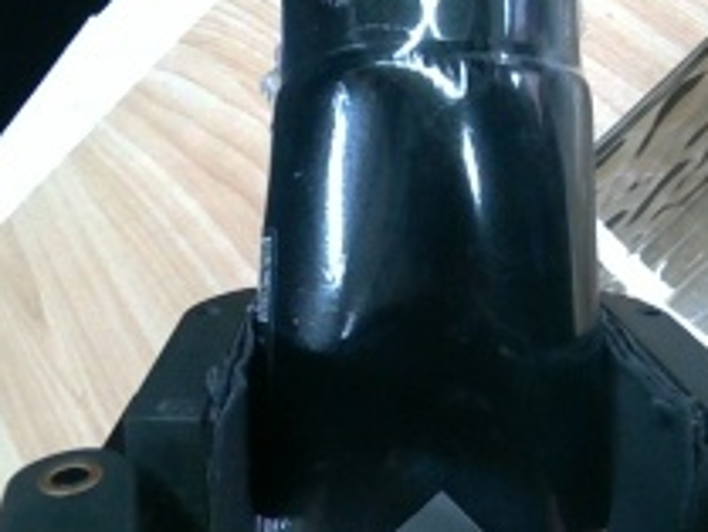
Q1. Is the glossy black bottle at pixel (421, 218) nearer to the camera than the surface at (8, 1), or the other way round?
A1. The glossy black bottle at pixel (421, 218)

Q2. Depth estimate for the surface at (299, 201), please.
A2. 8.7cm

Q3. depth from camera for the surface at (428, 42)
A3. 8.5cm

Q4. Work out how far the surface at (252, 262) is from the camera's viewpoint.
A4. 29.7cm

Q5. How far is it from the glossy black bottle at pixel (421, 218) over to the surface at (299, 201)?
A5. 1.5cm

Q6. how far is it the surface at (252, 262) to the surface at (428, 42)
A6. 21.9cm

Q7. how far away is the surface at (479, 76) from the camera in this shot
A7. 8.4cm

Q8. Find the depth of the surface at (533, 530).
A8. 7.8cm

